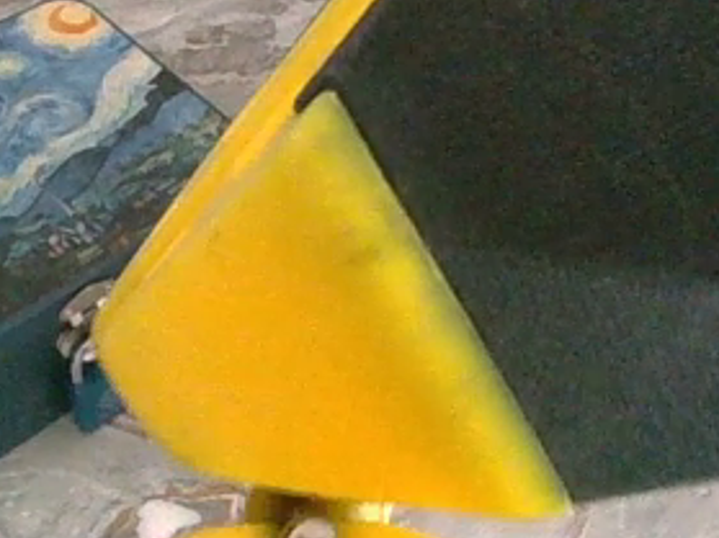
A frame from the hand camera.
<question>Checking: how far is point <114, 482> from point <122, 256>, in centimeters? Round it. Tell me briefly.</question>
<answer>Roughly 9 cm.</answer>
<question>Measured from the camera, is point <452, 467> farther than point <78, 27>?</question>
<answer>No.</answer>
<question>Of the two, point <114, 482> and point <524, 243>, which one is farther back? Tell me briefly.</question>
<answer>It's point <114, 482>.</answer>
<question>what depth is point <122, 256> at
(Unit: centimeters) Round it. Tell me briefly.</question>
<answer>33 cm from the camera.</answer>
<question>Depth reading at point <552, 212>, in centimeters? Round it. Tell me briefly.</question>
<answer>Estimated at 7 cm.</answer>
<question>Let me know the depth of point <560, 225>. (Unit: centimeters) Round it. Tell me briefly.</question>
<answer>It's 7 cm away.</answer>
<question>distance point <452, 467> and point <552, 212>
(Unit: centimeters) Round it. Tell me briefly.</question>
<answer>Around 2 cm, point to point.</answer>
